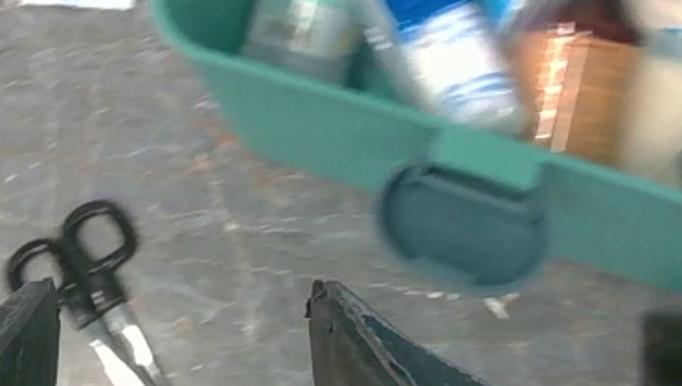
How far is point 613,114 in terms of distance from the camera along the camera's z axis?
28.1cm

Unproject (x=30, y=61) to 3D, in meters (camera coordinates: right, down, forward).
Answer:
(-0.149, -0.064, 0.365)

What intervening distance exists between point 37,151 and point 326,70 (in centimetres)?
14.2

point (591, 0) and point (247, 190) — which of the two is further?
point (247, 190)

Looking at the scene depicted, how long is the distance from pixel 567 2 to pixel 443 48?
0.04 metres

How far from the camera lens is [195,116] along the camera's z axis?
1.169 feet

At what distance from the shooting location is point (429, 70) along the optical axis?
0.873 feet

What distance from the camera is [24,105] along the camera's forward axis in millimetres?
360

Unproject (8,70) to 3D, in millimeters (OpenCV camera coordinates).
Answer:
(-160, -60, 364)

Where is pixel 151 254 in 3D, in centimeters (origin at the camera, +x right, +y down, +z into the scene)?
(-8.3, 2.7, 34.2)

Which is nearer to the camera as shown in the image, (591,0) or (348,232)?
(591,0)

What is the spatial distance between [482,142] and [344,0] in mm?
114

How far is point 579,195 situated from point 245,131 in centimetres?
12.6

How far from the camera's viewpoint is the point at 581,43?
0.900 feet

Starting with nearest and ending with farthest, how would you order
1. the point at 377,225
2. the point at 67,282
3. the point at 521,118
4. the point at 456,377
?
the point at 456,377 < the point at 377,225 < the point at 521,118 < the point at 67,282

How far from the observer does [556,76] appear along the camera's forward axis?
0.28m

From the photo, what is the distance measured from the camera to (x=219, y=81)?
0.25 m

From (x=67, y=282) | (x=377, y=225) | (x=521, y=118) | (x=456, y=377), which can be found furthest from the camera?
(x=67, y=282)

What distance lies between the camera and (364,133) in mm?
250

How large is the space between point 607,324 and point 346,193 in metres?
0.11

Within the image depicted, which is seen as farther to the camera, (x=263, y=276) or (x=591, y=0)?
(x=263, y=276)

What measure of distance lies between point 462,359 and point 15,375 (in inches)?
9.75

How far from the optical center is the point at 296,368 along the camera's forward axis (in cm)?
33.0
